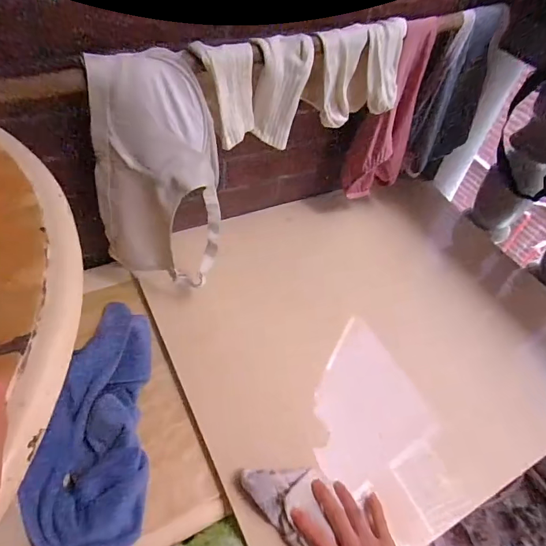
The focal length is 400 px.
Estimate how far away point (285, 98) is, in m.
0.546
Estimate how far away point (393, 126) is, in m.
0.666
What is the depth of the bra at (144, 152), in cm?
54.7
